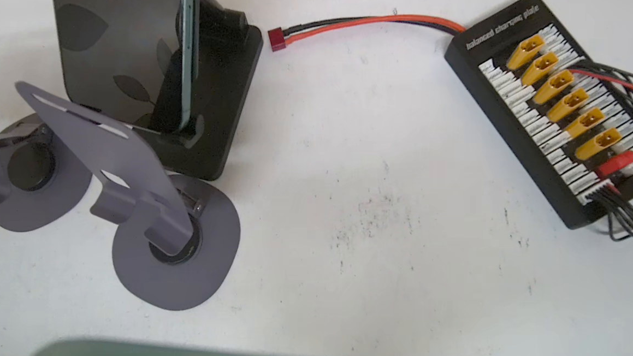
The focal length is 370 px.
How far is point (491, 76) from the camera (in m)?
0.245
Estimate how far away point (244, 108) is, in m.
0.274
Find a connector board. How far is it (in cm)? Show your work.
Location: (572, 131)
Edge pixels: (493, 14), (626, 199)
Size in the image = √((626 − 493)² + (199 − 14)²) = 228 px
Real size ≈ 14.0 cm
Distance = focal length × real size ÷ size in the image = 370 × 14.0 ÷ 228 = 22.7 cm
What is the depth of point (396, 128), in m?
0.260
